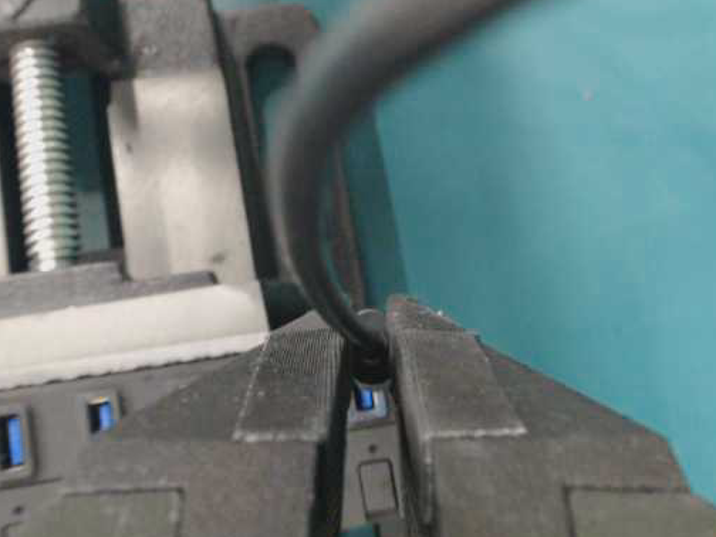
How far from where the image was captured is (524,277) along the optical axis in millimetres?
294

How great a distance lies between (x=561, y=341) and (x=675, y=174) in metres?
0.070

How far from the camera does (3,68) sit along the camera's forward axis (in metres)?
0.260

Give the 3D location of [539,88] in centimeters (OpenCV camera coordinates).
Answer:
(6.0, -6.0, 30.8)

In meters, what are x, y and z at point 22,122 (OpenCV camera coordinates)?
(-0.089, -0.039, 0.246)

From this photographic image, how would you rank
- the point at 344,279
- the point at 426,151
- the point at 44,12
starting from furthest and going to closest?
the point at 426,151 > the point at 344,279 > the point at 44,12

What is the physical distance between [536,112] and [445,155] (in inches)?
1.36

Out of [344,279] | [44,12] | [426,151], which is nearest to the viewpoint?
[44,12]

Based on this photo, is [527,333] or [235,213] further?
[527,333]

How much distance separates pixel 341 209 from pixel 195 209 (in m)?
0.047

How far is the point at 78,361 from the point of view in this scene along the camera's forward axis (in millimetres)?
221

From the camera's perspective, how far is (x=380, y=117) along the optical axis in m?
0.302

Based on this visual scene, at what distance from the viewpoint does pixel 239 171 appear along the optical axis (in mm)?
264

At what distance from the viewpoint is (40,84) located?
0.814ft

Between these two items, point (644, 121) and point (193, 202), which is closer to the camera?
point (193, 202)

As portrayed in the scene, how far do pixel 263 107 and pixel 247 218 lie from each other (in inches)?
2.10

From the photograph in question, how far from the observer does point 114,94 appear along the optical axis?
26.5cm

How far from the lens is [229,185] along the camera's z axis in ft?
0.858

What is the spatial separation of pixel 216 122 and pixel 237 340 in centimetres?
7.2

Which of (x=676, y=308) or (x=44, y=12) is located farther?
(x=676, y=308)

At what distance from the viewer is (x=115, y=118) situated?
0.263 meters

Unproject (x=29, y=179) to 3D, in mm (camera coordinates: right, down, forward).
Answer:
(-86, -23, 243)

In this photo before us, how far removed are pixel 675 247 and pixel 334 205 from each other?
0.368 feet
